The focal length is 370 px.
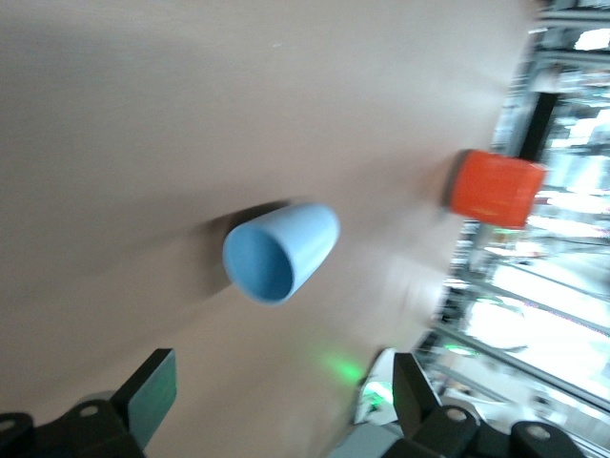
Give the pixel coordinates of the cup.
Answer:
(281, 250)

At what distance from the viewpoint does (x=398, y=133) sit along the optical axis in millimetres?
587

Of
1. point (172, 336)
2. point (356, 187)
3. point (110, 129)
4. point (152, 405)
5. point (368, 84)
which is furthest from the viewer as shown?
point (356, 187)

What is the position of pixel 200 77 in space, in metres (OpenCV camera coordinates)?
(-0.077, -0.111, 0.262)

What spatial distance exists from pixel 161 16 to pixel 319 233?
0.699 feet

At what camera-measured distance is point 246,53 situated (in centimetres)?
28.8

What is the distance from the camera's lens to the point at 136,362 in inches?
11.94

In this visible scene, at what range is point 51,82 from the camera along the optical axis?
0.19 meters

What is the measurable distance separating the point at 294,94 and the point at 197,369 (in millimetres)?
288

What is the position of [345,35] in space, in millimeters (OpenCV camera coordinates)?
(39, -206, 384)

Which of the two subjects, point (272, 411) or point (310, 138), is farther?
point (272, 411)

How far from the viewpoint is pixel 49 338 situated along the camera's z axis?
9.30 inches

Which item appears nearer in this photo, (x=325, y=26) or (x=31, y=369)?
(x=31, y=369)

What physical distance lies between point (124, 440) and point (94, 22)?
209mm

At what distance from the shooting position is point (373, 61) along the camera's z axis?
0.45m

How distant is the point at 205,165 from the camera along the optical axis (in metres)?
0.29

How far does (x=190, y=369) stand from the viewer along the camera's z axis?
0.36 m

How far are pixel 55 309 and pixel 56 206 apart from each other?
0.226ft
